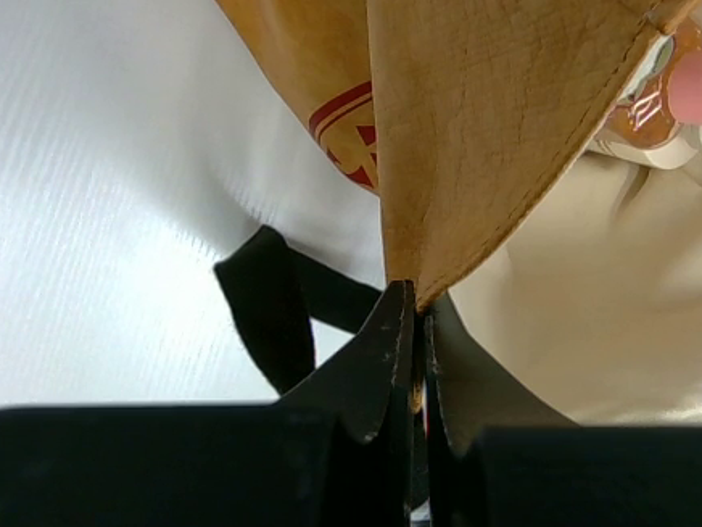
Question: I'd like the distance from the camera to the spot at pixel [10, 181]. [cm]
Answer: 30.6 cm

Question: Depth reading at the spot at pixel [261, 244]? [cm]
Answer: 36.4 cm

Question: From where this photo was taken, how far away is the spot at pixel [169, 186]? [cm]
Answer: 34.0 cm

